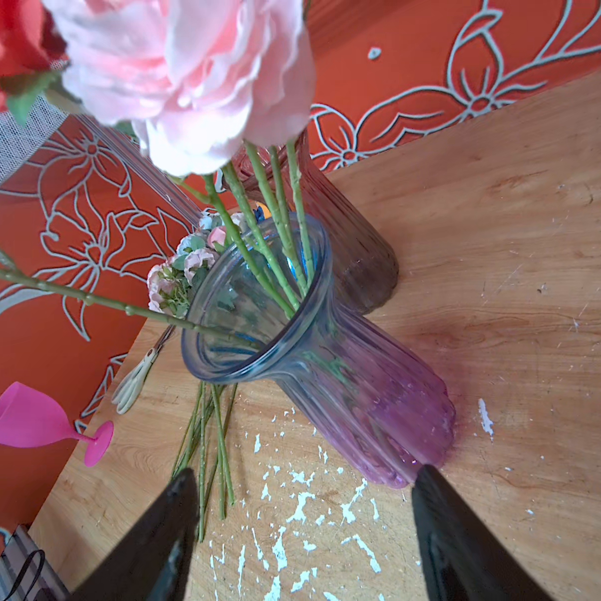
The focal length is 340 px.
[request] Suppose the picture is mirrored left-to-right. Is the vase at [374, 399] then to the right or left of the pink bloom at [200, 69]?
A: right B: left
[reply] B
[request] If the vase were mistakenly moved to exactly where the pink bloom is, would it shift to the left or right?
A: left B: right
[reply] A
[request] Suppose the wrist-camera picture is spun 180 degrees. Of the pink bloom or the vase, which ends up closer to the image's bottom?
A: the pink bloom B: the vase
[reply] A
[request] If an editor dragged the two together until they overlapped, respecting occlusion by depth, which of the pink bloom or the vase would get covered?
A: the vase B: the pink bloom
[reply] A
